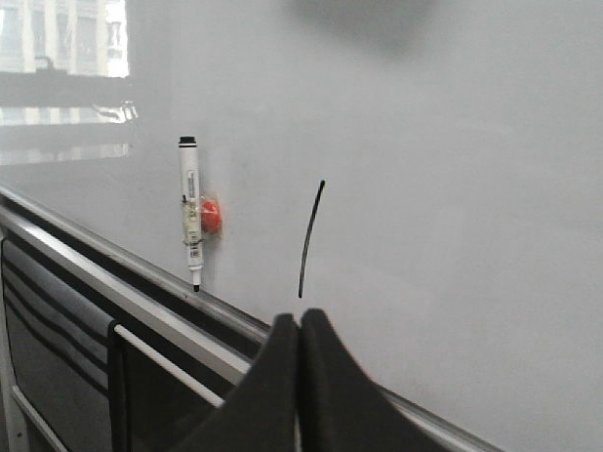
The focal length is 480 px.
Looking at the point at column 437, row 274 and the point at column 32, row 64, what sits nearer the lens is the point at column 437, row 274.
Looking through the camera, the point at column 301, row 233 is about thirty-six centimetres away.
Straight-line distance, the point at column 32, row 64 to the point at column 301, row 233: fifty-two centimetres.
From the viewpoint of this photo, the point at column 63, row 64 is fifty-nine centimetres away.
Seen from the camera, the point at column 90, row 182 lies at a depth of fifty-nine centimetres.
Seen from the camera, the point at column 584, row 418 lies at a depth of twenty-five centimetres.
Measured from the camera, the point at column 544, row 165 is twenty-four centimetres away.
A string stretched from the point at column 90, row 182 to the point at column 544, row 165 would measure fifty-two centimetres.
